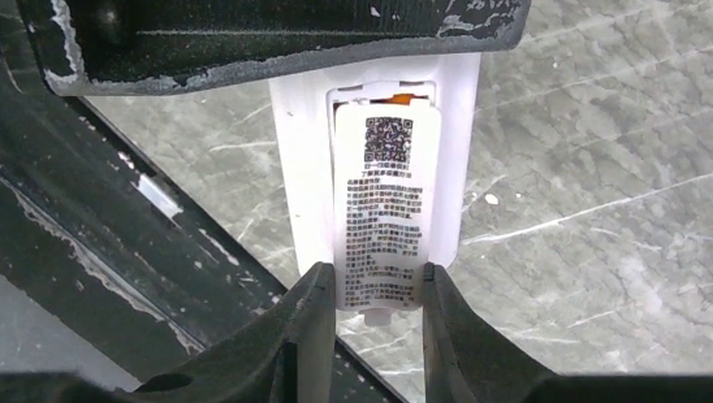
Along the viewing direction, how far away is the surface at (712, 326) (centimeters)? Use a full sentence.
In camera coordinates, the surface at (712, 326) has a depth of 34.9 cm.
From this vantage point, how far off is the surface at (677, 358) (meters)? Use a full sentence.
The camera is separated from the surface at (677, 358) by 0.362 m.
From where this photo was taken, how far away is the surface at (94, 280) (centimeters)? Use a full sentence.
In this image, the depth of the surface at (94, 280) is roughly 35.9 cm.
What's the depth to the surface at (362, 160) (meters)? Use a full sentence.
The distance from the camera to the surface at (362, 160) is 0.127 m.
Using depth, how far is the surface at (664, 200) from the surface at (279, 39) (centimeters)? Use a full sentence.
As the crow flies, the surface at (664, 200) to the surface at (279, 39) is 29.1 cm.
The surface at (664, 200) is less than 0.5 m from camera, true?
yep
